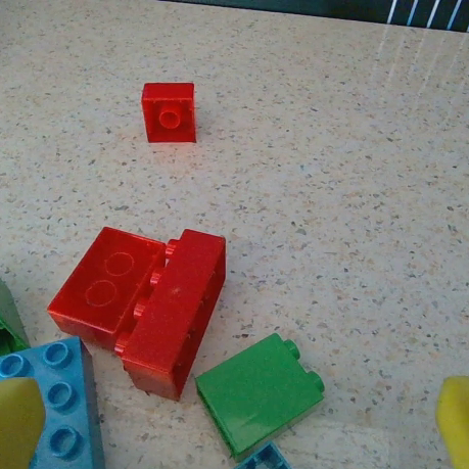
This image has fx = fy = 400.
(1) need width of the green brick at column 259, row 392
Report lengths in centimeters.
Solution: Roughly 3.9cm.
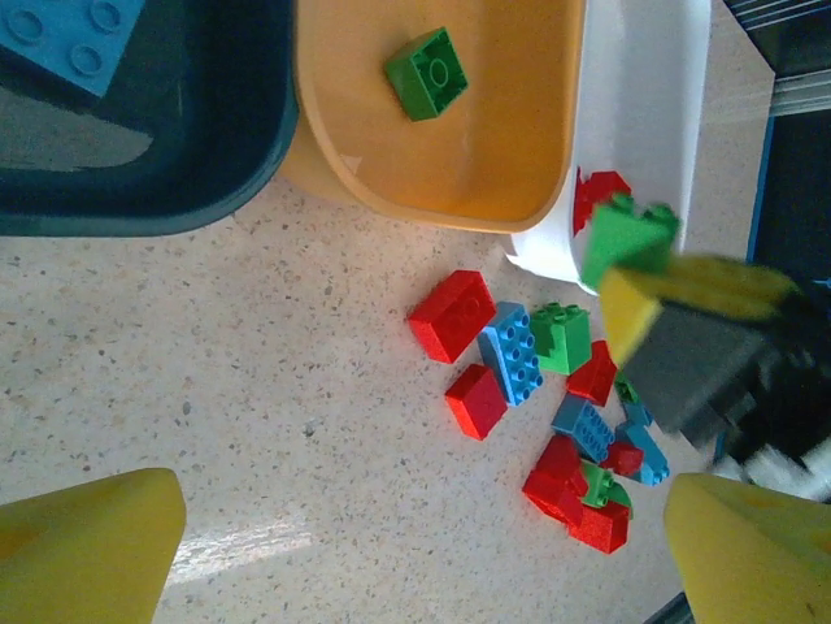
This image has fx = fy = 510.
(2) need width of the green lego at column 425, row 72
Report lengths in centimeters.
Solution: Roughly 3.6cm.
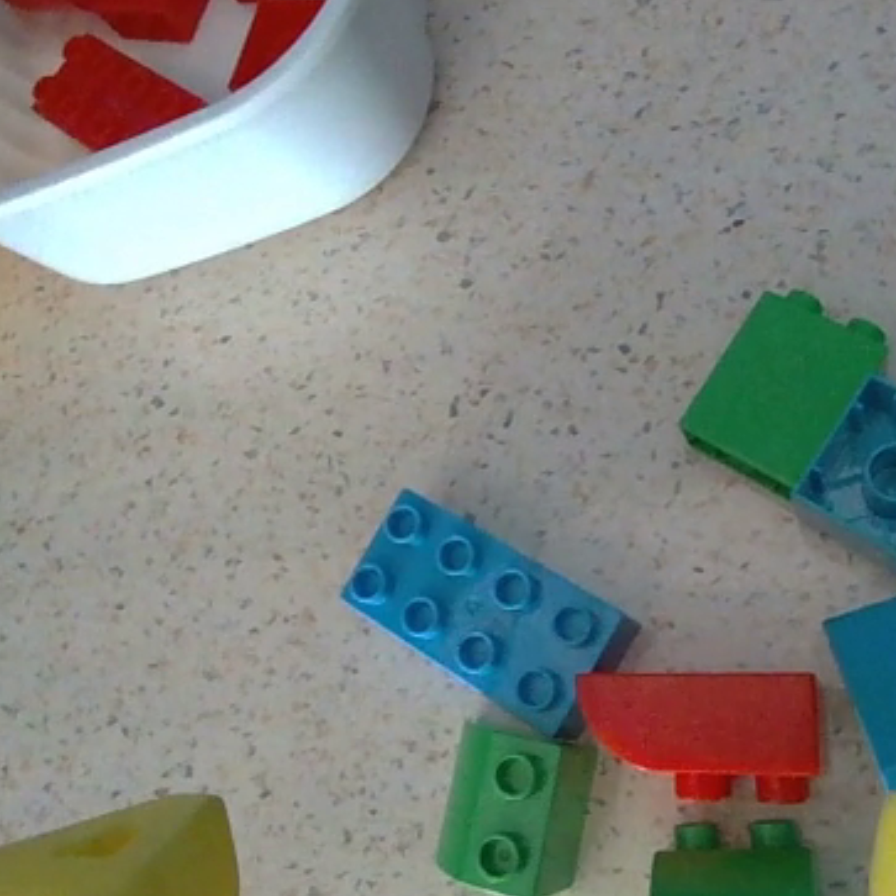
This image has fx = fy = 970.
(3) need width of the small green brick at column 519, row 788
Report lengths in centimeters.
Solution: Roughly 3.0cm.
